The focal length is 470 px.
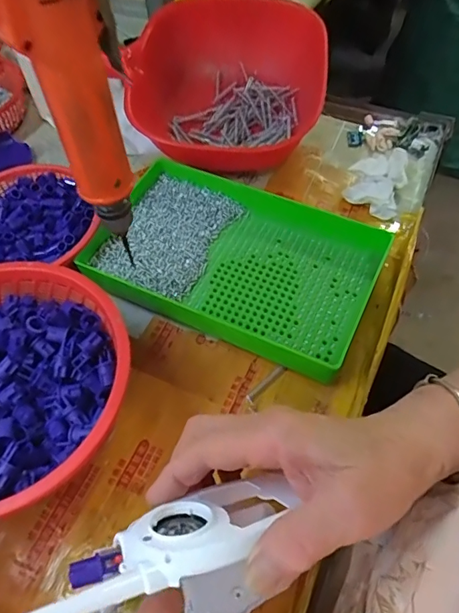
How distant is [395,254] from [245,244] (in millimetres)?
144

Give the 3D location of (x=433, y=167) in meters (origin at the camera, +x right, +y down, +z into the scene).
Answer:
(0.218, -0.149, 0.506)

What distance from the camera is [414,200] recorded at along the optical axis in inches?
19.20

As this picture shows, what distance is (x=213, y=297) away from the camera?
0.41 metres

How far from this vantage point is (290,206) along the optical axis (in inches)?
17.35

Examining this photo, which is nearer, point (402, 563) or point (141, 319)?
point (402, 563)

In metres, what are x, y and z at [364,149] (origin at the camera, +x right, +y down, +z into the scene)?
(0.152, -0.176, 0.532)

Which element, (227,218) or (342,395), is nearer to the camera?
(342,395)

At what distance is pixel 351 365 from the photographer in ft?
1.26

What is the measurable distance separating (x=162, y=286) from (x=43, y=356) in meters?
0.11

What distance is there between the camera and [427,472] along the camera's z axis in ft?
0.80

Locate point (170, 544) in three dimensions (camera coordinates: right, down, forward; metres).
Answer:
(-0.027, 0.108, 0.213)

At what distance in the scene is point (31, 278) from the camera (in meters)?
0.36

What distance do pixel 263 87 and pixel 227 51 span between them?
6.9 cm

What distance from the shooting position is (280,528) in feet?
0.70

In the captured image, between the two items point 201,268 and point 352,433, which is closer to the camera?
point 352,433

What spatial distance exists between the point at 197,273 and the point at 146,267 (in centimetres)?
4.5

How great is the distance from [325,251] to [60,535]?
1.032 feet

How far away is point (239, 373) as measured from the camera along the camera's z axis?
0.39 m

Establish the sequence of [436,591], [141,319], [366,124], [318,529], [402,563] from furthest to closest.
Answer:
1. [366,124]
2. [141,319]
3. [402,563]
4. [436,591]
5. [318,529]

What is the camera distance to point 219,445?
245 millimetres

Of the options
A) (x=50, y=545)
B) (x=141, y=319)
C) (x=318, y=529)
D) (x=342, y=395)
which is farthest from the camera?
(x=141, y=319)

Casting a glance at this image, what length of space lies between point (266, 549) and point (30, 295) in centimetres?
26.5
